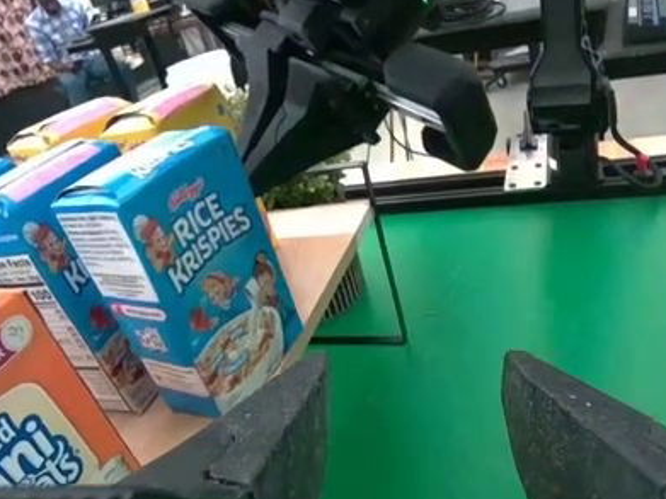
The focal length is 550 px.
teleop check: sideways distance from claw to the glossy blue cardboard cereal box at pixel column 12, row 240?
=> Left by 159 mm.
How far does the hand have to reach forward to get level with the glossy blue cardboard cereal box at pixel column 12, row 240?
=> Roughly 124 mm.
